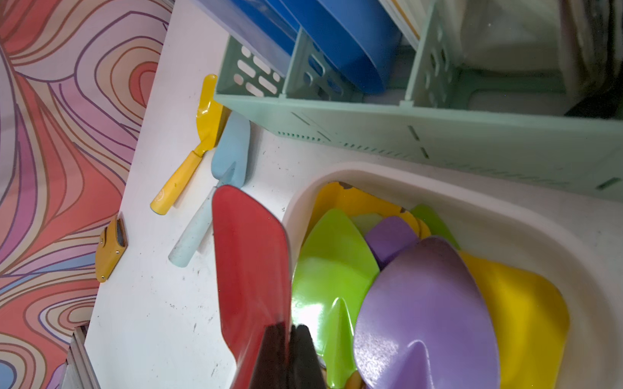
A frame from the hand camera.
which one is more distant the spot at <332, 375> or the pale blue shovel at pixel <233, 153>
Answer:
The pale blue shovel at pixel <233, 153>
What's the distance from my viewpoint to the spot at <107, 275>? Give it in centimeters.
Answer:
About 47.2 centimeters
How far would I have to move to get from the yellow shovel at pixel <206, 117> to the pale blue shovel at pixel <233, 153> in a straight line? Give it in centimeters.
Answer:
About 7.9 centimeters
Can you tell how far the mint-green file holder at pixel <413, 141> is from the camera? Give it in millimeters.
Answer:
About 159 millimeters
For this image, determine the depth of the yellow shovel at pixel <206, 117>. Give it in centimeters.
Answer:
About 34.6 centimeters
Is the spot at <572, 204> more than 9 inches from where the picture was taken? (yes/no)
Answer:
No
